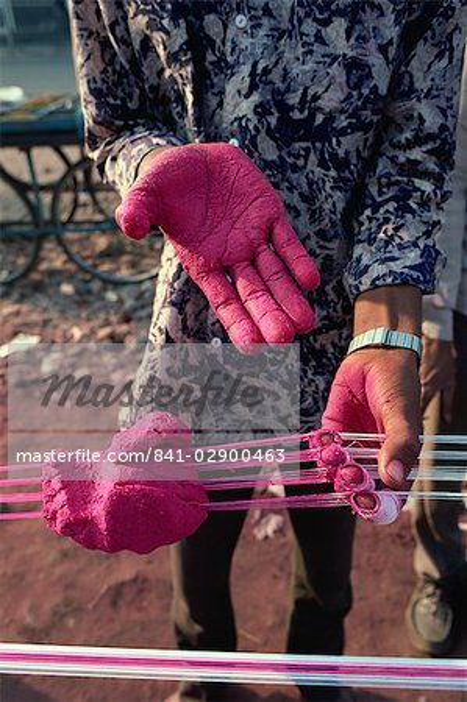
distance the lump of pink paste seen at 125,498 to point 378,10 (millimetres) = 521
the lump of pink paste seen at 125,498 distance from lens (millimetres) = 1045
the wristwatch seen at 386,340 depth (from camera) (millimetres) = 1088
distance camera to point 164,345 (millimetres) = 1239
